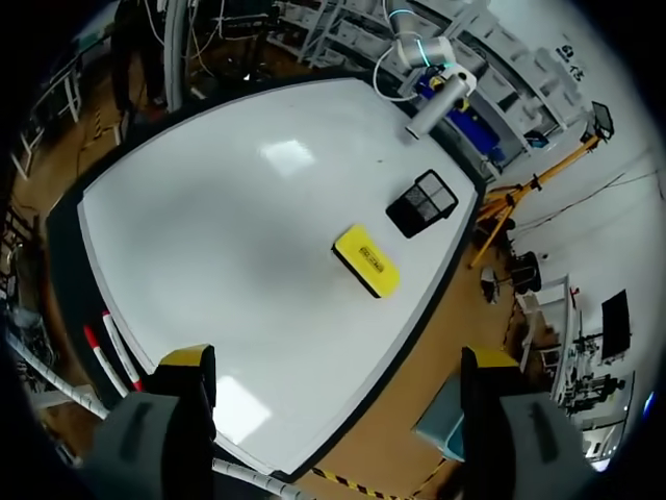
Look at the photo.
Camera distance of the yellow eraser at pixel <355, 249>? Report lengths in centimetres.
31.5 centimetres
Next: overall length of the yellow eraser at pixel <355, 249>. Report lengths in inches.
4.3 inches
